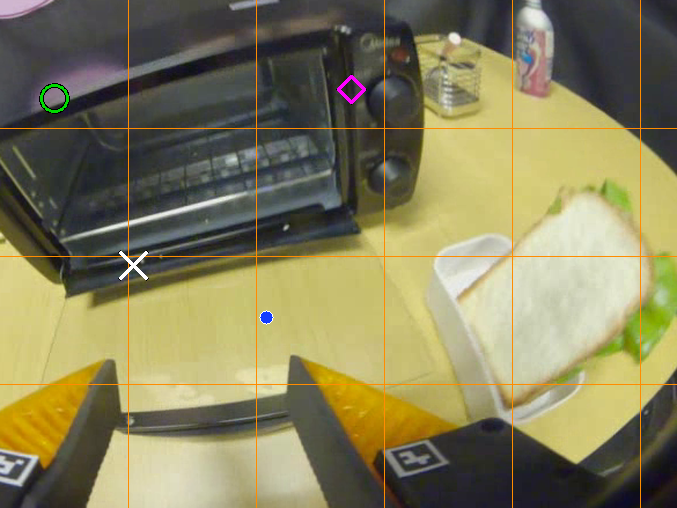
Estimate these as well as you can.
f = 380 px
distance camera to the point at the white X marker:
29 centimetres
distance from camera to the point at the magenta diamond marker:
23 centimetres
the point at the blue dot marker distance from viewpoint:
29 centimetres
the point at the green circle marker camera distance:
17 centimetres
